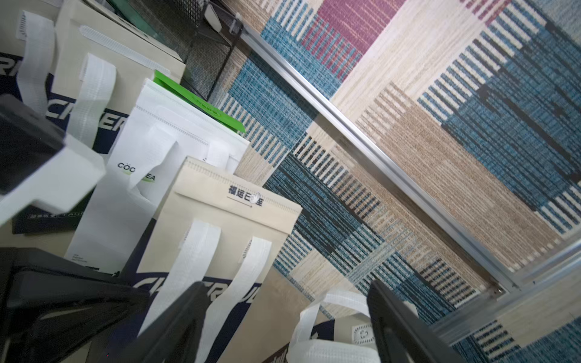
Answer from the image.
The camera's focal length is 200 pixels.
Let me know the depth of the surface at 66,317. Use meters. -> The camera is 0.146 m from the surface at 66,317.
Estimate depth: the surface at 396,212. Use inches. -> Around 19.5 in.
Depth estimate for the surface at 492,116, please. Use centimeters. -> I'd estimate 40.1 cm.
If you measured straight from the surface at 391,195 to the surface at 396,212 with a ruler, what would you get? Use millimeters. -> About 41 mm apart.
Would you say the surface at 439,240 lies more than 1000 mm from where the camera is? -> No
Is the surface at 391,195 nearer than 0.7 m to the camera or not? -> Yes
